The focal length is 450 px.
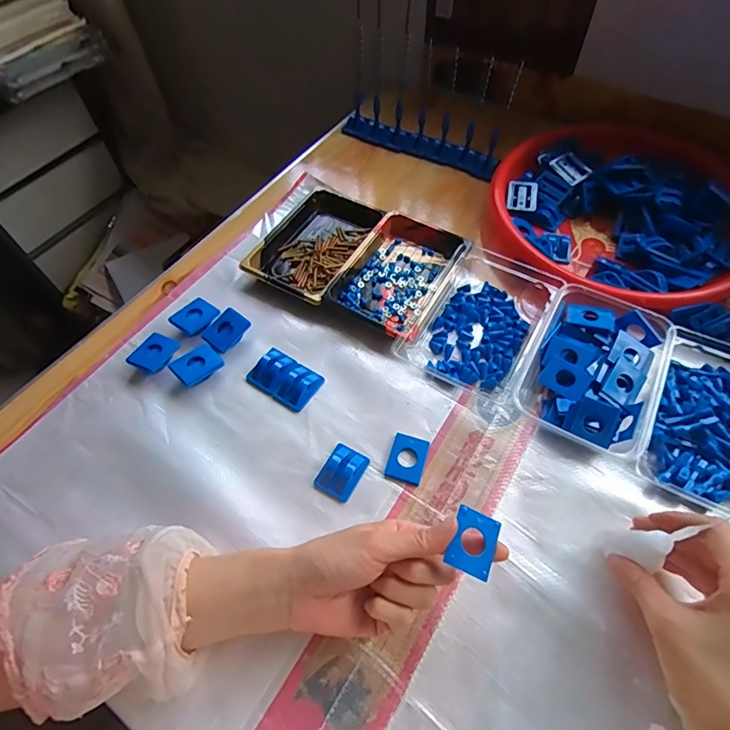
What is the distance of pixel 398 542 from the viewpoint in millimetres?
303

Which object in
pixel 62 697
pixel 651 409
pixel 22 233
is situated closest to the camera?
pixel 62 697

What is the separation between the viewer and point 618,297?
46.3cm

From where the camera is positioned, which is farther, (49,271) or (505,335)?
(49,271)

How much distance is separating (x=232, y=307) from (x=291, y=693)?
0.350 metres

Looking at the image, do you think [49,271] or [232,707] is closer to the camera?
[232,707]

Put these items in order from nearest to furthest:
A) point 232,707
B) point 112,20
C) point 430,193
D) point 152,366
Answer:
point 232,707
point 152,366
point 430,193
point 112,20

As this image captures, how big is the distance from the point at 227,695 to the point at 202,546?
102 mm

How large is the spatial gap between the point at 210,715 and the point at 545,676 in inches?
9.29

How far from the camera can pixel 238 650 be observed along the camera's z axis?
13.11 inches

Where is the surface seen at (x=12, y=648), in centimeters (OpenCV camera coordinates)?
(-21.4, 17.2, 27.4)

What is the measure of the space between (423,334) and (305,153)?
1.200ft

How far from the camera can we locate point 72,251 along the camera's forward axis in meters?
1.149

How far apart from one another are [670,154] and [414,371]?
1.527 ft

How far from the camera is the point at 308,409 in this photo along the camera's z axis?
1.448 ft

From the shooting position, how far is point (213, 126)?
3.723 feet

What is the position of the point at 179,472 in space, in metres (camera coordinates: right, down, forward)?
(-0.167, 0.097, 0.407)

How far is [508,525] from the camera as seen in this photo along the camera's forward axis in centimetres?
37.5

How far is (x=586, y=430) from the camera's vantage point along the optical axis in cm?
39.8

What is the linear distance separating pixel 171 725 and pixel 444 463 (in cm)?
27.6

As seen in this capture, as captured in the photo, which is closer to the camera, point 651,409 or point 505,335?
point 651,409

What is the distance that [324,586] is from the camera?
11.78 inches

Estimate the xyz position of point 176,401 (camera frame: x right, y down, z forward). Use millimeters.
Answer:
(-186, 36, 443)
